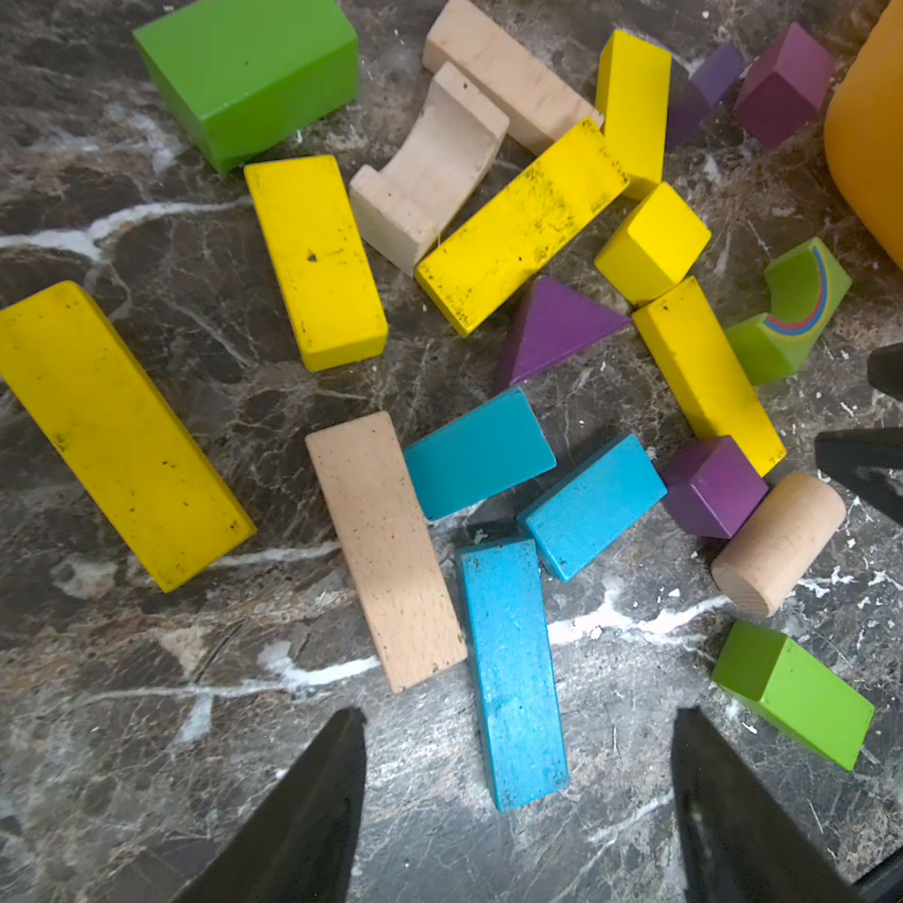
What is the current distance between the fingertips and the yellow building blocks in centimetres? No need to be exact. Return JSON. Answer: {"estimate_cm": 16}
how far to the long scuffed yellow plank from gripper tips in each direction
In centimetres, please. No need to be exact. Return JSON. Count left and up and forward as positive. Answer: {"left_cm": 12, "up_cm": 2, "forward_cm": 8}
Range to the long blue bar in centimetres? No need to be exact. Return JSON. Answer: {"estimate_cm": 19}
